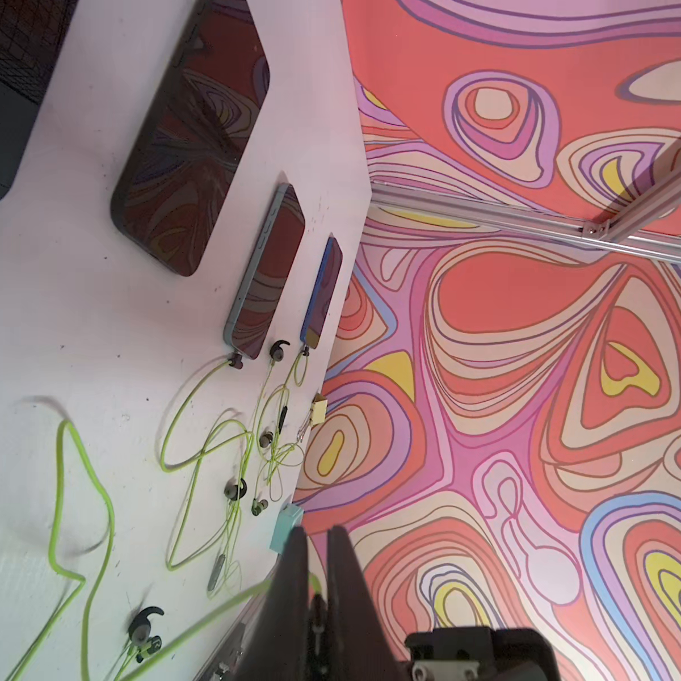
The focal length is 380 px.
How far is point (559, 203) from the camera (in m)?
0.687
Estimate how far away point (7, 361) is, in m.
0.147
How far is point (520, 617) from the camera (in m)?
0.673
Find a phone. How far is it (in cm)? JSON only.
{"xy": [283, 225], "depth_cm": 34.9}
